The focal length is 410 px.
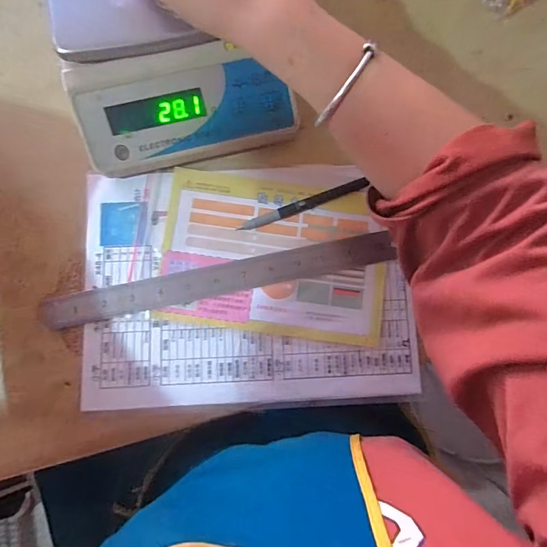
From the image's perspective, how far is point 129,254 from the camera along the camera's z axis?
0.387 metres

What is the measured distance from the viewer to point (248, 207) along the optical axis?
38.4cm

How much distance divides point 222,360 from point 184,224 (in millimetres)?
127

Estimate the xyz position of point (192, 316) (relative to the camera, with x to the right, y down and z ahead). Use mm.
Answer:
(-72, 36, 382)

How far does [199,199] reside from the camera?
38.3 cm

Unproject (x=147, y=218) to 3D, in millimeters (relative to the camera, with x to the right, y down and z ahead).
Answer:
(-117, -54, 386)

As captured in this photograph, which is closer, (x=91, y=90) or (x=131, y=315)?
(x=91, y=90)

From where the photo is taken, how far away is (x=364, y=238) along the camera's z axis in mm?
382

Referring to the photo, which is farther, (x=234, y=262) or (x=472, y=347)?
(x=234, y=262)

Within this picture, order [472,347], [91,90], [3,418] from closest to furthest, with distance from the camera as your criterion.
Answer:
[472,347], [91,90], [3,418]

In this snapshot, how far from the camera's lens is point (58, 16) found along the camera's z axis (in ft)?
1.080

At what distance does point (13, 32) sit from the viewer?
40.1 centimetres

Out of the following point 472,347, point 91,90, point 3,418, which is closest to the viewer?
point 472,347

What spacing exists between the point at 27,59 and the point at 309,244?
13.23 inches

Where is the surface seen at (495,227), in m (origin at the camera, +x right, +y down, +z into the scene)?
(0.121, -0.026, 0.220)

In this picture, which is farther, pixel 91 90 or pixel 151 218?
pixel 151 218

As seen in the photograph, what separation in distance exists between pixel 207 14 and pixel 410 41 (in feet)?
0.767

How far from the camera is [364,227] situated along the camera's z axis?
0.382 meters

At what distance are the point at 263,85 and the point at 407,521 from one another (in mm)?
322

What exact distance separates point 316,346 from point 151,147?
0.750 feet

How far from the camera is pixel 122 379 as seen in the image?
1.250 ft

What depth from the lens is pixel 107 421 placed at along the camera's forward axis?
15.01 inches

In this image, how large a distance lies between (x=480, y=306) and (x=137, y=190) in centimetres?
30.5
